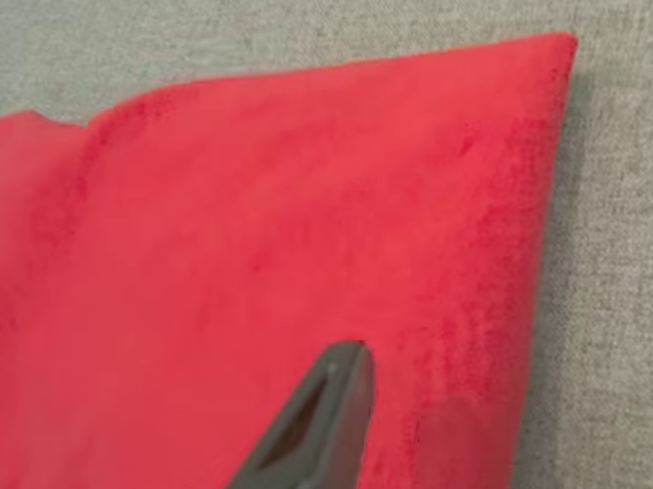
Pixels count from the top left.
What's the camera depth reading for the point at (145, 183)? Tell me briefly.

It's roughly 185 mm from the lens.

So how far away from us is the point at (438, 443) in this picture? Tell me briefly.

The depth is 129 mm.

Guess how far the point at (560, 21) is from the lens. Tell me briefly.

I'd say 157 mm.

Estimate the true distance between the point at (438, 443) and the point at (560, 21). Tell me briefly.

About 87 mm, straight-line.

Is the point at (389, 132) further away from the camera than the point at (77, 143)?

no

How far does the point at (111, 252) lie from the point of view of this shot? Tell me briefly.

About 184 mm.

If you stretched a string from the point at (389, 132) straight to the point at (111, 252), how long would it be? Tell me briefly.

It's about 67 mm.

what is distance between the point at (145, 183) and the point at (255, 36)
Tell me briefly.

Close to 52 mm.

